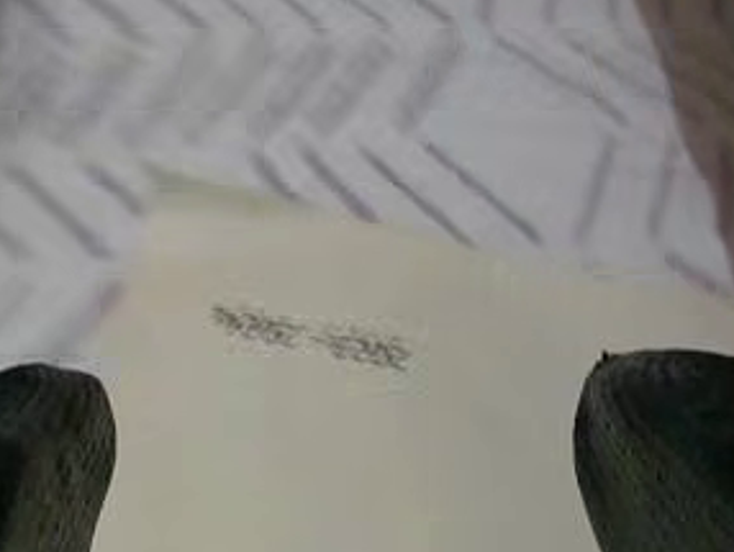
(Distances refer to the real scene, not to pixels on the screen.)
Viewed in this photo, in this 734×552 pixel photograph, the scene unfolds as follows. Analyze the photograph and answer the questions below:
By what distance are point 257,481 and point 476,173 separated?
0.087 metres

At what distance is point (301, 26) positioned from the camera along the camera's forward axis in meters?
0.253

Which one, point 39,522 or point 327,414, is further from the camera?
point 327,414

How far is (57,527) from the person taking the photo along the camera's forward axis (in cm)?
8.2

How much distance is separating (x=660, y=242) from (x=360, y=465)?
8.4 centimetres

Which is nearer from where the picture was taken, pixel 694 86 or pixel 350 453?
pixel 350 453

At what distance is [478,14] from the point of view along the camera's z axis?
26.2 centimetres

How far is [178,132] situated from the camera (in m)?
0.228

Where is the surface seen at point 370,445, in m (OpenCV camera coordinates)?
(0.001, 0.031, 0.189)

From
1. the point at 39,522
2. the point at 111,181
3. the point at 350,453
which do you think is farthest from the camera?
the point at 111,181

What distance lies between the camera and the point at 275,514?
0.178 m

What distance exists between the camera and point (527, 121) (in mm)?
241

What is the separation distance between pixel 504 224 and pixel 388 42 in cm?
5.9

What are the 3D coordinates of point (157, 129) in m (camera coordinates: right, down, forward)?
(-0.046, -0.032, 0.228)

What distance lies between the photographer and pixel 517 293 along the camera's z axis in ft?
0.696

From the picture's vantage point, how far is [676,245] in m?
0.224

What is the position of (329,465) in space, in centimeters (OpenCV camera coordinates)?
(-0.7, 3.4, 18.5)

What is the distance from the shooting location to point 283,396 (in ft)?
0.630

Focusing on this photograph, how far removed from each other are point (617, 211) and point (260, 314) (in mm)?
81

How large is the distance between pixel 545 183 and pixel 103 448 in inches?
5.74

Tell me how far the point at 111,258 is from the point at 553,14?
0.425 feet

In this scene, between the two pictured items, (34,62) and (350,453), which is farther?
(34,62)

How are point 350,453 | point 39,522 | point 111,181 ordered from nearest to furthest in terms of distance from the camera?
point 39,522
point 350,453
point 111,181
